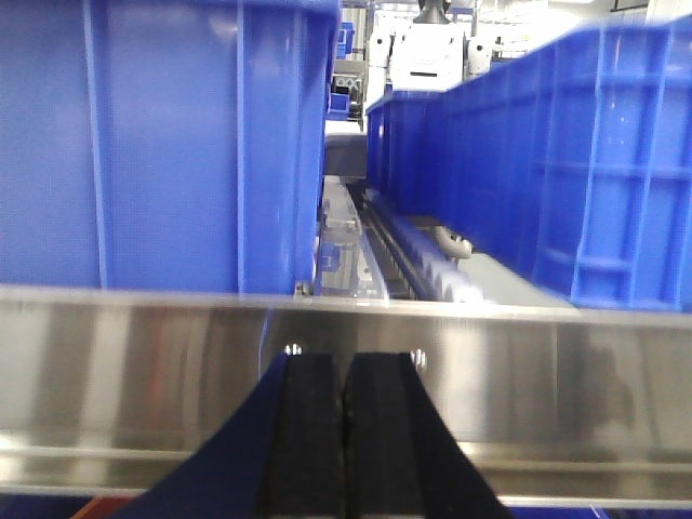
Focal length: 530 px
I'd like to know the distance between the spot at 194,362 and the spot at 616,228. Measure in centimeters.

Approximately 23.6 cm.

Please compare the spot at 604,148 and the spot at 130,39 and say which is nearer to the camera.

Should be the spot at 130,39.

Checking: how far is the spot at 641,87 from my camera right now? Measure in centimeters.

Roughly 28.3 cm from the viewpoint.

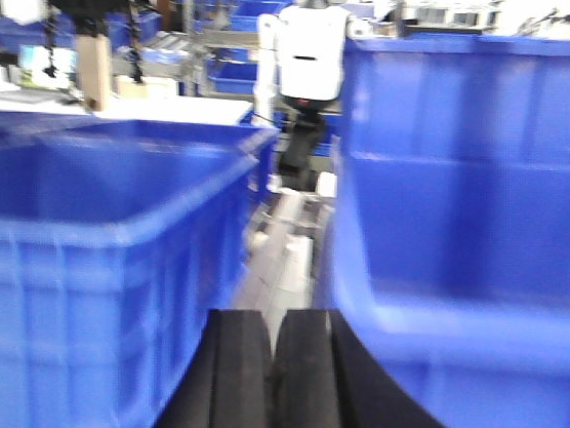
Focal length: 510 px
I'd like to know the distance between the spot at 243,134 and the spot at 407,84. Measure in centimeters.

Approximately 29.1 cm.

Please compare the spot at 243,134 and the spot at 407,84 and say which is nearer to the camera.

Should be the spot at 407,84.

Checking: how far is the spot at 221,290 from my camera right now? Measure in centimeters.

Roughly 55.7 cm from the viewpoint.

